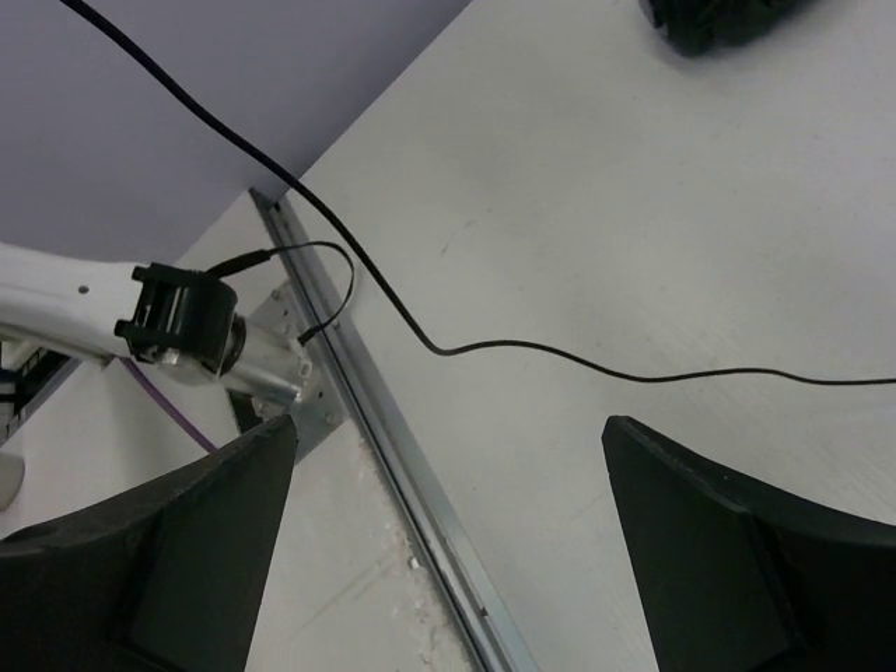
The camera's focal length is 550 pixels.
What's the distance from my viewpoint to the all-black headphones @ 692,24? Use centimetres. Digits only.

40

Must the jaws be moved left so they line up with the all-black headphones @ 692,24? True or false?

False

